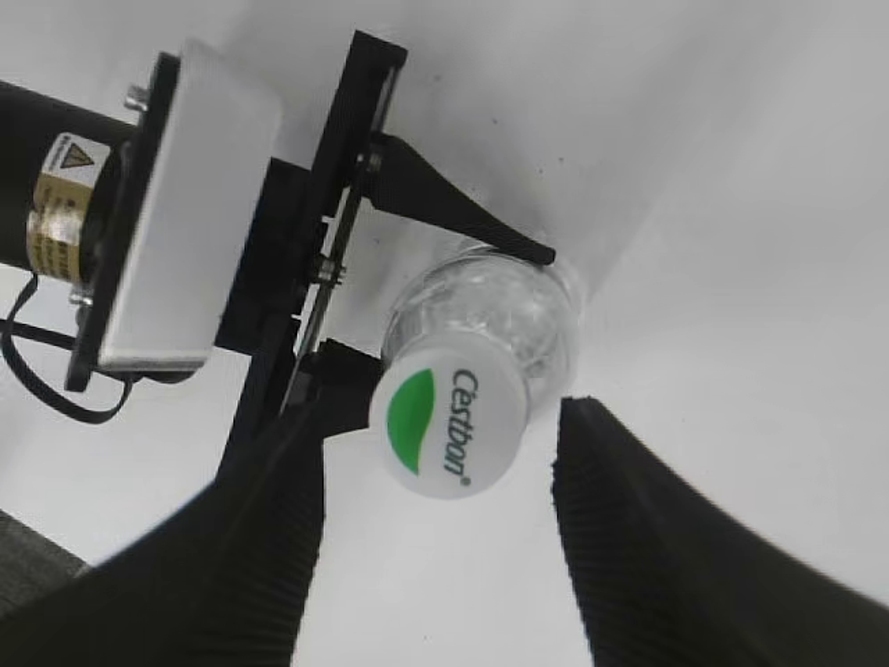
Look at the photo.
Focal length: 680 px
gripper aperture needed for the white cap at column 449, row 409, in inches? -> Close to 1.2in.
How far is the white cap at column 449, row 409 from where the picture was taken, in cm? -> Maybe 13.2cm.
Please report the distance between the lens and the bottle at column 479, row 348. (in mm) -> Its depth is about 134mm.
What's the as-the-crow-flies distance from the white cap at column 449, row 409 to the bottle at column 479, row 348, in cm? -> About 1.3cm, straight-line.
